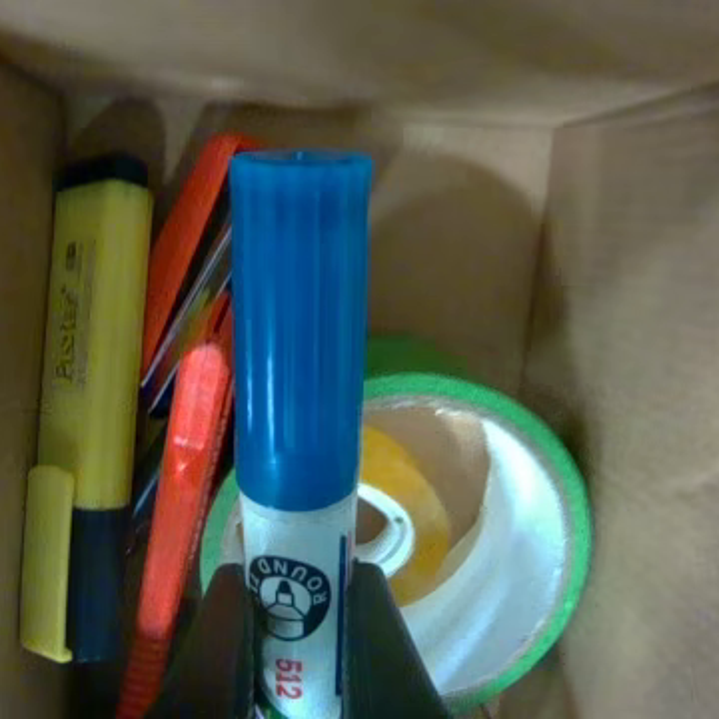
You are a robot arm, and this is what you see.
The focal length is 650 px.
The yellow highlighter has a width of 2.2 cm.
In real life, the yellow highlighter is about 11.5 cm long.
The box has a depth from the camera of 13.3 cm.
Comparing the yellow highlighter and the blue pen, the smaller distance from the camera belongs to the blue pen.
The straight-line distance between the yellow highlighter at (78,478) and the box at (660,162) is 14.2 cm.
